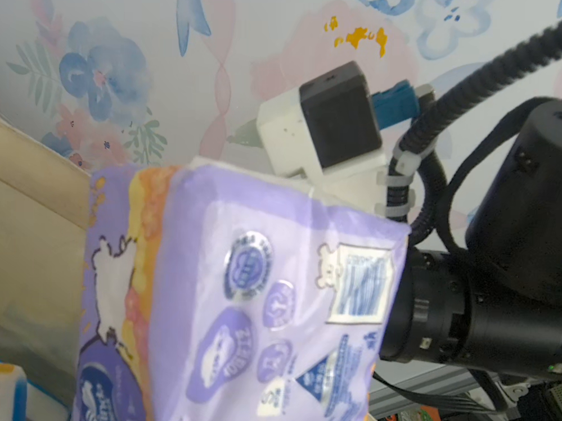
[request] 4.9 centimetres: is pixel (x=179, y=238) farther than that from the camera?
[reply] Yes
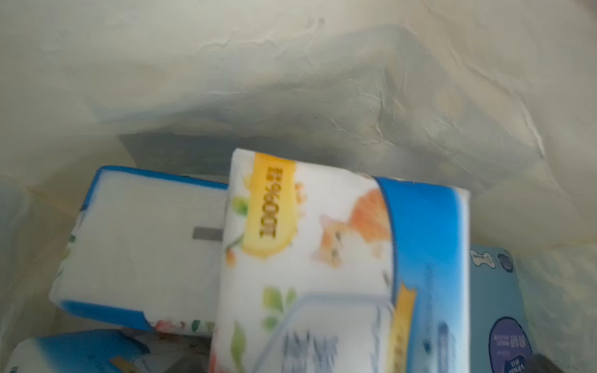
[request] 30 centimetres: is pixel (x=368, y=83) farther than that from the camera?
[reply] No
